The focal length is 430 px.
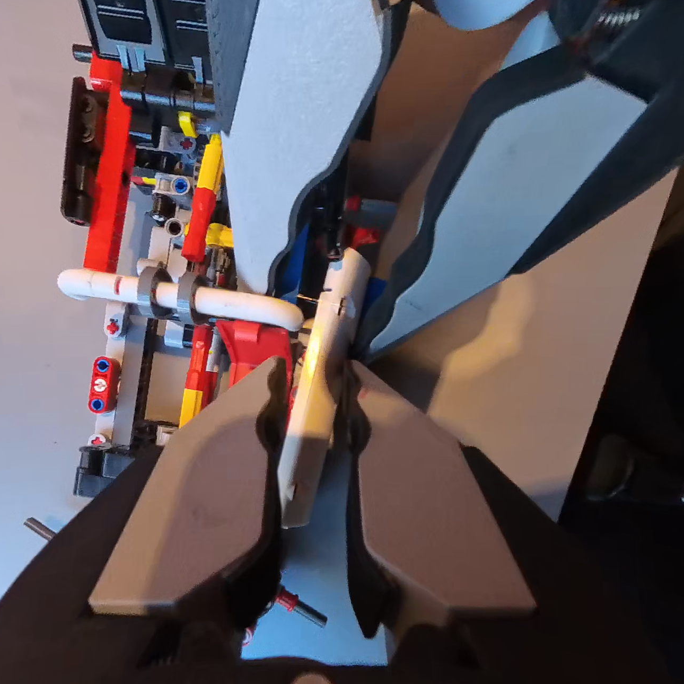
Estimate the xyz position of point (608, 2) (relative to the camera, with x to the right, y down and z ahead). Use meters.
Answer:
(0.044, -0.055, 0.085)

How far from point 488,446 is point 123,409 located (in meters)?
0.16

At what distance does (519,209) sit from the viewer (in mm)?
103

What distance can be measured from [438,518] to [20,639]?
0.07 m

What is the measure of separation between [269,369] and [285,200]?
0.04 metres

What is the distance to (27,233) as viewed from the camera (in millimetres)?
193

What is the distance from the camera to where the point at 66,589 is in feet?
0.19

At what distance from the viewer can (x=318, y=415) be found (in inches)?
5.47

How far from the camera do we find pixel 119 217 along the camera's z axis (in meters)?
0.15

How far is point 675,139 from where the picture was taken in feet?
0.30

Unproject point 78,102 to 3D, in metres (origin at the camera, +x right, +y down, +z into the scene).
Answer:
(-0.084, -0.074, 0.144)

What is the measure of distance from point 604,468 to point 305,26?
187 millimetres

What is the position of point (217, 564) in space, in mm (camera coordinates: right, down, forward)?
(-20, 36, 64)

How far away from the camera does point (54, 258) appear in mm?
192

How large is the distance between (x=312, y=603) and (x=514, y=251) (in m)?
0.16

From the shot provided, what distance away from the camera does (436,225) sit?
108 millimetres

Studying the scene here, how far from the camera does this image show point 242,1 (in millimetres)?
88

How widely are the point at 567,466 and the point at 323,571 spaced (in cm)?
11.8
